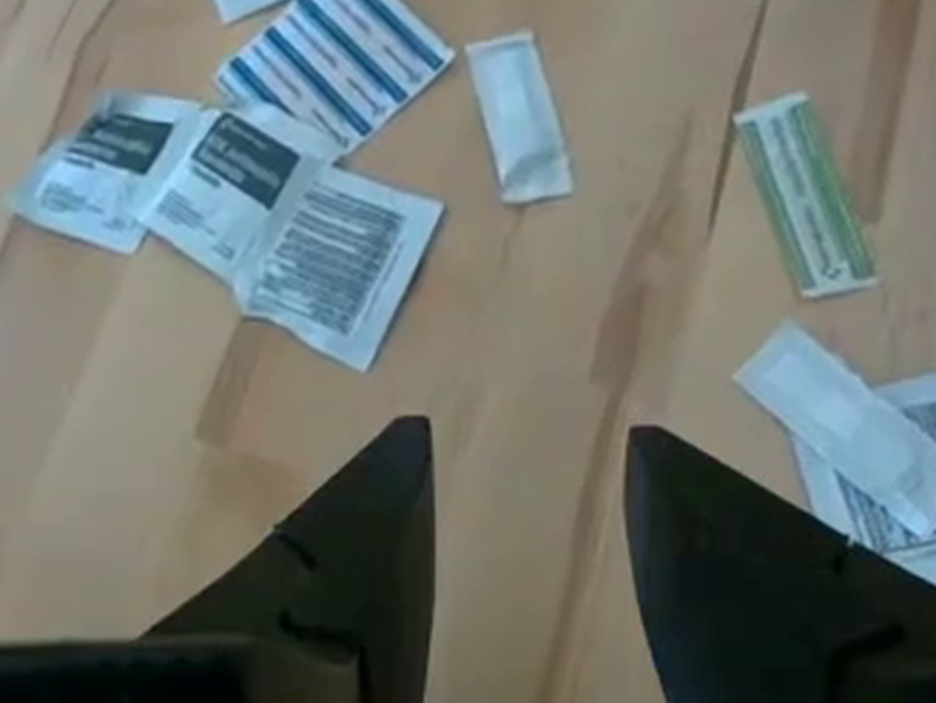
[request] Identify which of the greenish strip at pixel x=829, y=180 and the striped strip at pixel x=399, y=27 is farther from the gripper's fingertips.
[reply] the striped strip
[request] In the camera frame, which vertical direction should the end effector take to move away from the blue-striped bandage packet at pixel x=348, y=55: up or down?
[reply] down
[request] In the photo, do the fingertips sit to the right or to the left of the blue-striped bandage packet?
[reply] right
